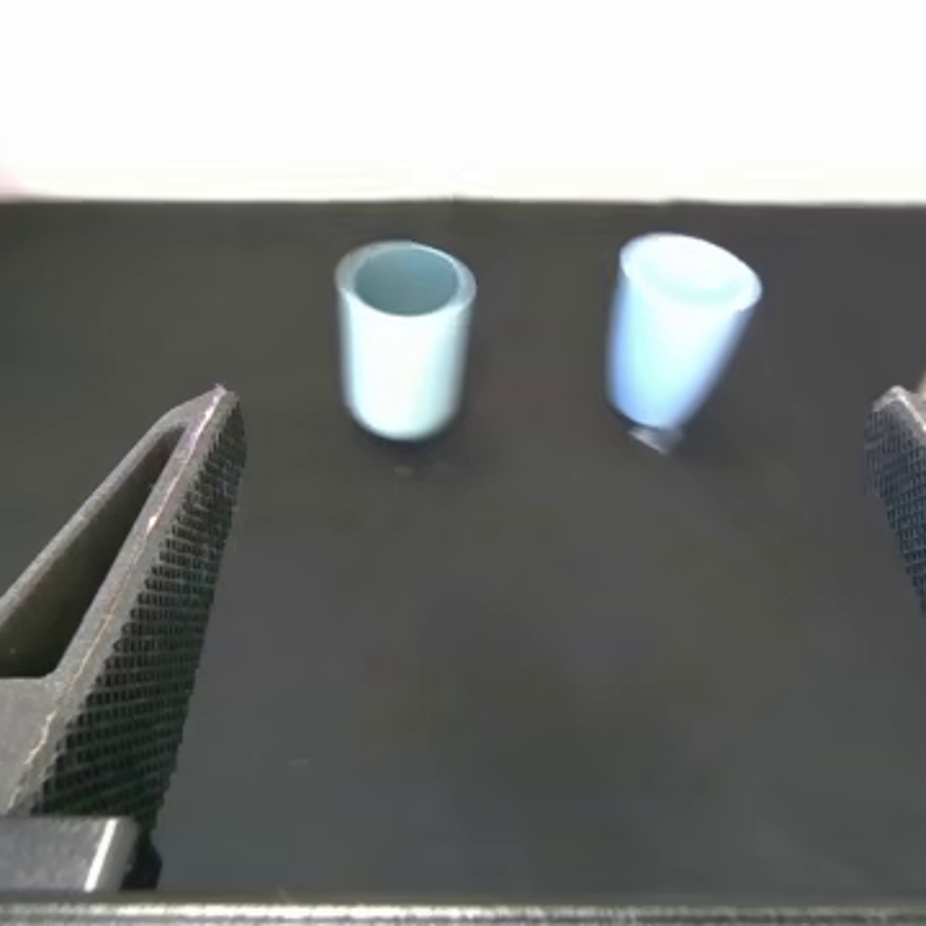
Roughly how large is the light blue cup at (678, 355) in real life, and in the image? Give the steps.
Physical size ≈ 11.8 cm
Edge pixels: (668, 428), (695, 239)
Size in the image = √((695 − 668)² + (428 − 239)²) = 191 px
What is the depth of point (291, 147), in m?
0.68
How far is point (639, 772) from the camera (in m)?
0.38
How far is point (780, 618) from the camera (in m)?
0.45
